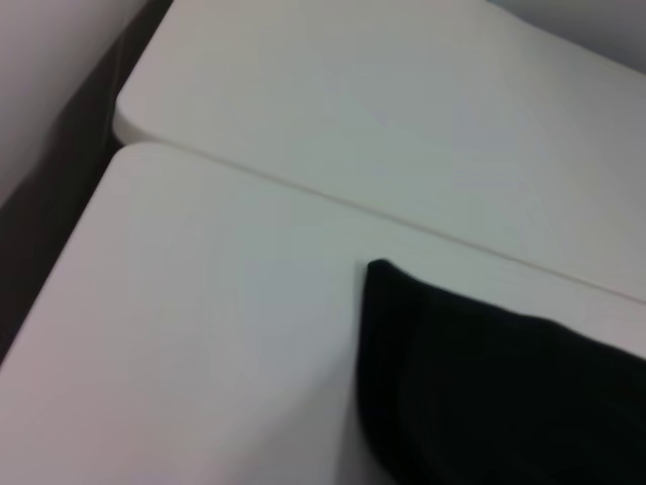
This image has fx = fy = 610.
As for the spot at (333, 427) and the shirt at pixel (495, 395), the farther away is the shirt at pixel (495, 395).
As for the spot at (226, 86) and the spot at (497, 79), the farther away is the spot at (497, 79).
As for the spot at (589, 387) and the spot at (570, 58), the farther away is the spot at (570, 58).
